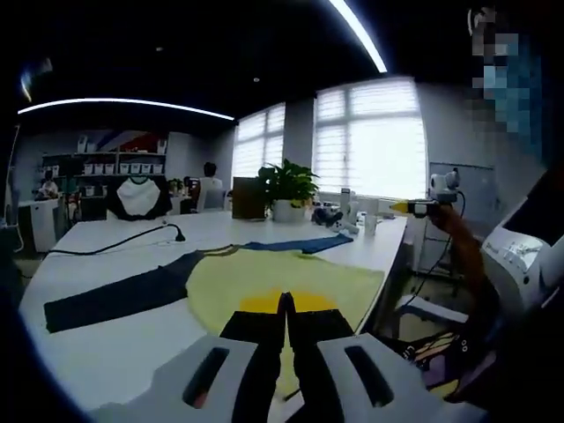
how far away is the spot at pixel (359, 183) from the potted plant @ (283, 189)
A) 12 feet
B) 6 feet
B)
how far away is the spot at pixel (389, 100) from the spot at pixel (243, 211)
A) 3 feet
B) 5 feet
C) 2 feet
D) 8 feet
D)
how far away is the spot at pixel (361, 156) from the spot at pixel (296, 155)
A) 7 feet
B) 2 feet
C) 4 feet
C)
